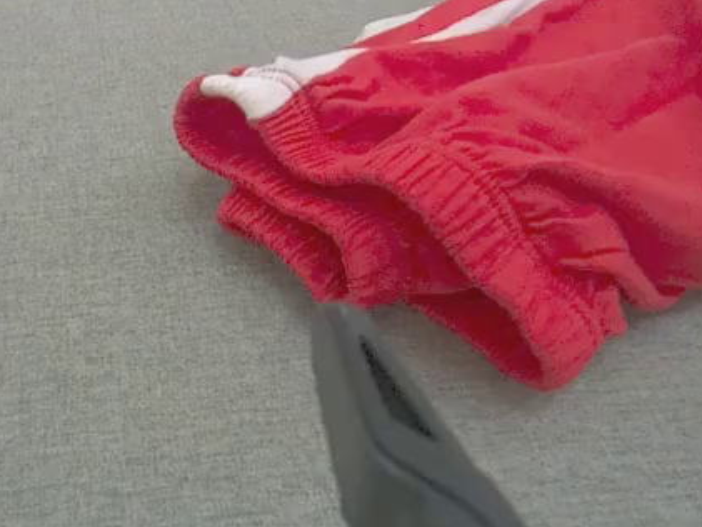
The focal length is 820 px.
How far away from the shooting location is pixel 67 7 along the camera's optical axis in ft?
1.202

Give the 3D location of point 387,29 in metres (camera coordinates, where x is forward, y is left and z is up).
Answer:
(0.316, -0.012, 0.088)

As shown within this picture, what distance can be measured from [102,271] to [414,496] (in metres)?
0.172

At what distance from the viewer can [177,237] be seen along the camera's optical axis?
24.6cm

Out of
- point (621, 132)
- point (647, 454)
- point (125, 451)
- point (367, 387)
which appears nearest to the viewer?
point (367, 387)

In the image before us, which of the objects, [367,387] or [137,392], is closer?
[367,387]

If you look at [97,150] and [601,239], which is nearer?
[601,239]

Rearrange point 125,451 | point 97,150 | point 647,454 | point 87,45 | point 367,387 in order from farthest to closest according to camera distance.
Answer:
point 87,45 → point 97,150 → point 647,454 → point 125,451 → point 367,387

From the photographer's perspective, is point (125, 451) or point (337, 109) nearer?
point (125, 451)

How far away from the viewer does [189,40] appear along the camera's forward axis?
1.125 feet

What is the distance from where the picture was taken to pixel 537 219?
20.2cm

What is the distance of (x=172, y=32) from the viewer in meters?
0.348

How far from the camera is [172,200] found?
0.257 meters

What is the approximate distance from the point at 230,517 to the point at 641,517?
92mm

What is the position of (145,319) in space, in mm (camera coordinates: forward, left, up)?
(221, 56, -15)

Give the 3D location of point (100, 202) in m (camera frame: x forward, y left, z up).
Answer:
(0.253, 0.079, 0.021)

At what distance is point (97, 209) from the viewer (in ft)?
0.822

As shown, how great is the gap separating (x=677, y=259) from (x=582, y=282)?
0.033 m

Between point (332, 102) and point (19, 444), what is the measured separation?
0.405ft

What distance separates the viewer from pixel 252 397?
0.208 meters

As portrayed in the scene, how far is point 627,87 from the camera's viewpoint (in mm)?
260

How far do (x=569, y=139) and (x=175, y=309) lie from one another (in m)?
0.114

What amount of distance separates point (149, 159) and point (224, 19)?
0.386 feet
